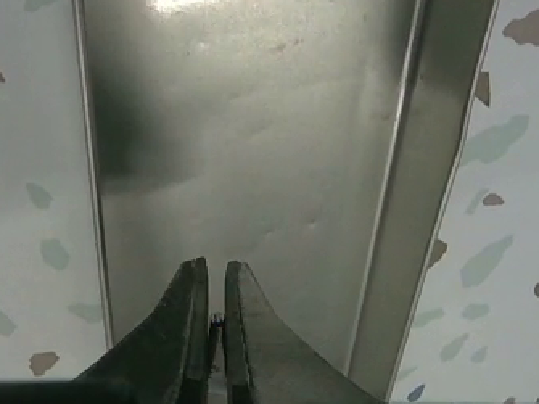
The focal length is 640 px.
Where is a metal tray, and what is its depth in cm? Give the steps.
Position in the image: (283, 26)
Edge pixels: (84, 72), (459, 148)
Span in the image = √((459 - 84)² + (148 - 72)²) = 383 px
True span ≈ 9.9 cm
Depth = focal length × true span / span in the image = 640 × 9.9 / 383 = 16.5 cm
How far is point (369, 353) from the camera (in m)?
0.228
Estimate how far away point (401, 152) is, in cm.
18.4
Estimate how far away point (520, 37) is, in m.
0.174
